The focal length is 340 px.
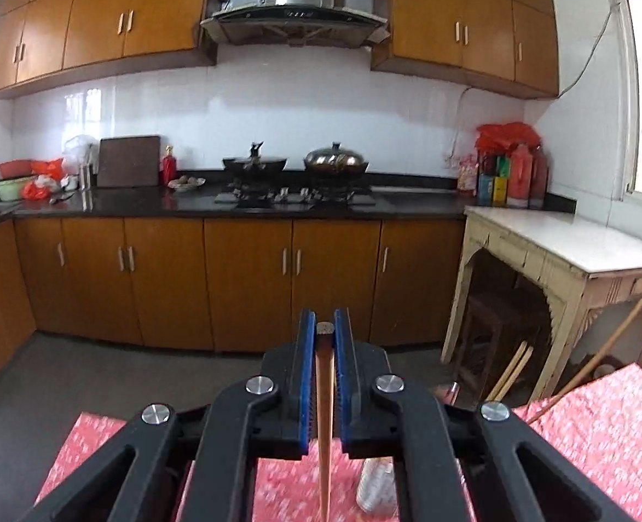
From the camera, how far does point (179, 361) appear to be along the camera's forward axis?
1482 millimetres

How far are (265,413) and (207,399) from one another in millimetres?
1395

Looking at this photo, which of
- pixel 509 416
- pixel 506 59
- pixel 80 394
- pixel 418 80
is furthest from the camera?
pixel 418 80

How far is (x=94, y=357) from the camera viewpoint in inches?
53.92

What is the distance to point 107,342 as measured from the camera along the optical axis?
1.513 m

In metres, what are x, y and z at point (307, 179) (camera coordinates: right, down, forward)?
(-0.070, -0.408, 1.675)

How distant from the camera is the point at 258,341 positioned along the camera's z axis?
153.1 centimetres

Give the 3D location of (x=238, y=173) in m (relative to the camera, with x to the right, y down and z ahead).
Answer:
(-0.363, -0.379, 1.424)

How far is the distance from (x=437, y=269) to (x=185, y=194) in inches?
48.67

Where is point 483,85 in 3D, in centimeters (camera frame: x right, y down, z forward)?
(95.7, -101.2, 162.0)

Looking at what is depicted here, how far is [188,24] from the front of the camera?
3.783 ft

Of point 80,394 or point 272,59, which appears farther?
point 272,59

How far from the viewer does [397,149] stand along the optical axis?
181.4 cm

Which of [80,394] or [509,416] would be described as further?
[80,394]

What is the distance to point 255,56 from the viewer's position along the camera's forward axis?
1.558 metres

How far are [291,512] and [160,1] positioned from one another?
182.0 centimetres

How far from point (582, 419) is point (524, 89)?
1.799 metres

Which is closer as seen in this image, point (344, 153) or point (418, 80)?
point (344, 153)

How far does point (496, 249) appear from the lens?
3.716 ft

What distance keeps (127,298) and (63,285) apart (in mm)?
392

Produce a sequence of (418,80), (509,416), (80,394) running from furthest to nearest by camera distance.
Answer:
(418,80) → (80,394) → (509,416)

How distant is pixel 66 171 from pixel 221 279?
49.49 inches

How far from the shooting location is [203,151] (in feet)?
5.594
